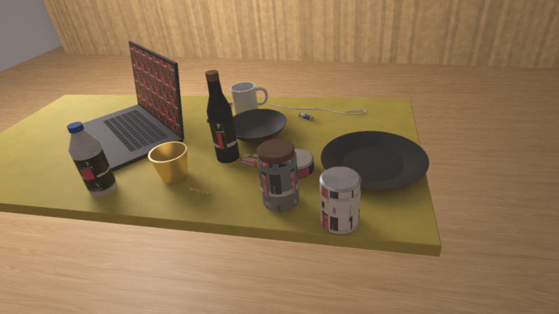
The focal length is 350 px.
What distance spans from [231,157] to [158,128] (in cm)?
31.4

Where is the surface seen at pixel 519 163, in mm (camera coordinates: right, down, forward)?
(1470, 40, 2152)

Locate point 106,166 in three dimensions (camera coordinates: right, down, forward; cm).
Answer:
(-39.9, 2.2, 81.2)

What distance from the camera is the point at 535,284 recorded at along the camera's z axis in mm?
1472

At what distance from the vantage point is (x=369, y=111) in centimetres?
106.7

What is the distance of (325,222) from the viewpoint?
2.165ft

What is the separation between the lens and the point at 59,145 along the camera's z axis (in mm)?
1052

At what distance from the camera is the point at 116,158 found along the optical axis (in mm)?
938

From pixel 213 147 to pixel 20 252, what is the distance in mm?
1606

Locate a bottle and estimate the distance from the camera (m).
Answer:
[90, 161], 0.774 m

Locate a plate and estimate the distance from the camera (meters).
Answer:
[377, 158], 0.851 meters

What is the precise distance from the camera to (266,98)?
1.115m

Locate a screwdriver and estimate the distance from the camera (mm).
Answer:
(249, 162), 865 mm

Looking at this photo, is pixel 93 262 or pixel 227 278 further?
pixel 93 262

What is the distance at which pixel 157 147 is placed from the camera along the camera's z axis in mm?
846

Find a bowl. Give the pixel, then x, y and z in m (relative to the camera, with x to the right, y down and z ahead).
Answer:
[258, 124], at (-0.062, -0.095, 1.041)

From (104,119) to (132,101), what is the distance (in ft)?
0.552

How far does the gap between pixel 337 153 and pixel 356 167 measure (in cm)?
6.8

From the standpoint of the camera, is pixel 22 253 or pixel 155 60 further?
pixel 22 253

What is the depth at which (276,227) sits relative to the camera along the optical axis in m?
0.692

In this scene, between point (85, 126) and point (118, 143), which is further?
point (85, 126)
